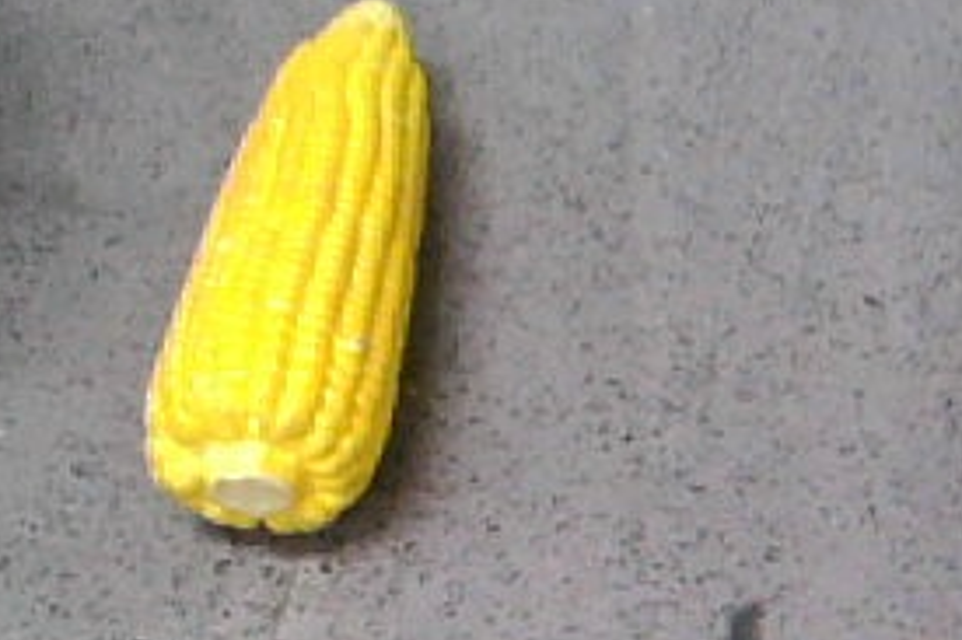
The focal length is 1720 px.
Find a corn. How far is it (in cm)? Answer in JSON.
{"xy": [281, 354], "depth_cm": 35.9}
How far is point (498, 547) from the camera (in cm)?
38.0
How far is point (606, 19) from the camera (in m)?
0.532
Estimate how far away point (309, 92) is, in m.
0.430
